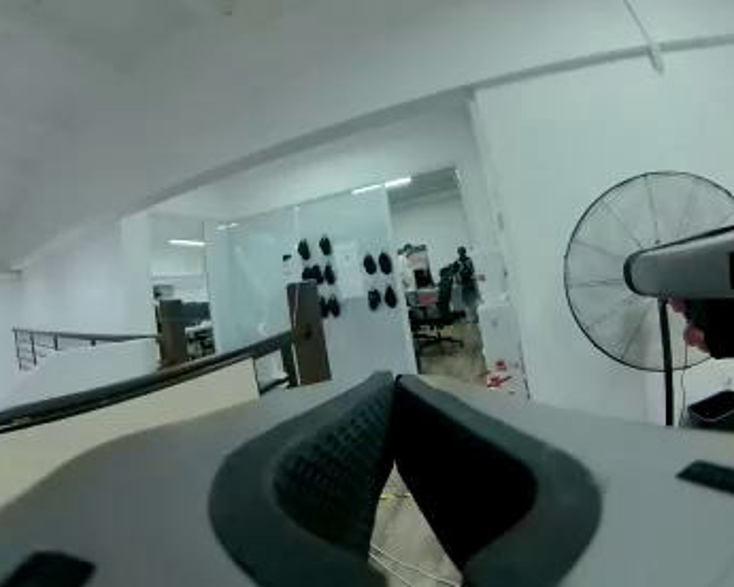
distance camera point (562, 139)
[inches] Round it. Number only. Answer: 51
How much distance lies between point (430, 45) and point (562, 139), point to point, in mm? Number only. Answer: 906
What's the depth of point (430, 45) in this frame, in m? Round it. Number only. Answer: 1.42
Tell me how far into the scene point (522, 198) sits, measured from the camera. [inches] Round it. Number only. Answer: 56
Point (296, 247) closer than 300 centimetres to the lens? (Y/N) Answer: N
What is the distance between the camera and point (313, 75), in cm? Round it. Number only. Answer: 170
